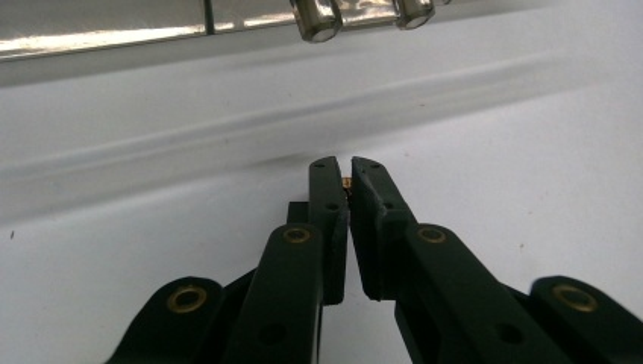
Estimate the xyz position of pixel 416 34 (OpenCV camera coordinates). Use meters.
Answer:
(0.040, -0.062, 0.138)

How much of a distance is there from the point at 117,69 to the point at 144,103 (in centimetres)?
1.5

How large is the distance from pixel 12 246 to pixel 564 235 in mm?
202

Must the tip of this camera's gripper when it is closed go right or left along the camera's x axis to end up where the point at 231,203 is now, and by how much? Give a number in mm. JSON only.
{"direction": "left", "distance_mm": 40}

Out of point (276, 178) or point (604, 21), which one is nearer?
point (276, 178)

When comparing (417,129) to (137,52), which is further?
(417,129)

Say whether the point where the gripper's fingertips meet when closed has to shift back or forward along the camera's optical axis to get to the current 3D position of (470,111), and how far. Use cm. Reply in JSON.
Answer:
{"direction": "forward", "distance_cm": 2.6}

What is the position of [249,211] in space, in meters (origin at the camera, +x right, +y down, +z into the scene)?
(-0.025, 0.010, 0.113)

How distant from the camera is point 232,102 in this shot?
0.116 metres

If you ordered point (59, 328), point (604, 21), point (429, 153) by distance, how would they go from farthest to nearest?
point (604, 21), point (429, 153), point (59, 328)

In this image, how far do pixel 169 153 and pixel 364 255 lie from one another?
0.072 m

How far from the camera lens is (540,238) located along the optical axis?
0.139 metres

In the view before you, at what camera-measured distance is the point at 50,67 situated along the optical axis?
104 millimetres

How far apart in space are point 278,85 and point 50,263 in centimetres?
9.1

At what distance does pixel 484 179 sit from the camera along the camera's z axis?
0.136 meters

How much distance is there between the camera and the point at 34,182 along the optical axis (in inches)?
3.89

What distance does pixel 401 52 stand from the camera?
5.32 inches

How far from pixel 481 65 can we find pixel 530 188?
0.189 feet

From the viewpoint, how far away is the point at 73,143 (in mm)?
103

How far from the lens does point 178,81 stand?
11.3 cm

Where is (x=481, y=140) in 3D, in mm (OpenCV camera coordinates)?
(68, -18, 139)

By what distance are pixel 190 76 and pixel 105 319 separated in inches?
3.23

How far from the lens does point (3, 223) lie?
96 mm

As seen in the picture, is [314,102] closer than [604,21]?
Yes

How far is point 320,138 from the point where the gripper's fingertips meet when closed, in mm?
27

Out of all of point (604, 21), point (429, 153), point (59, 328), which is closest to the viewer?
point (59, 328)

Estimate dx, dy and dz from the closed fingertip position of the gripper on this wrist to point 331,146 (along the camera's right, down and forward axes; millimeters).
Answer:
(-6, -21, 9)
